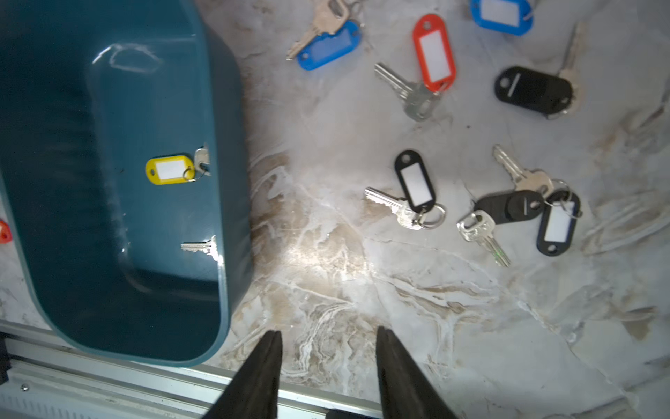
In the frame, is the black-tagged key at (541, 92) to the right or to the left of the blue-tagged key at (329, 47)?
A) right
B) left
A)
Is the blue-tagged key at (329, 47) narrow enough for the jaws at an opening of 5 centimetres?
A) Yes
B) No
A)
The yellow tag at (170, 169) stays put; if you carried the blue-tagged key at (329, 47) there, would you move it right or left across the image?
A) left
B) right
A)
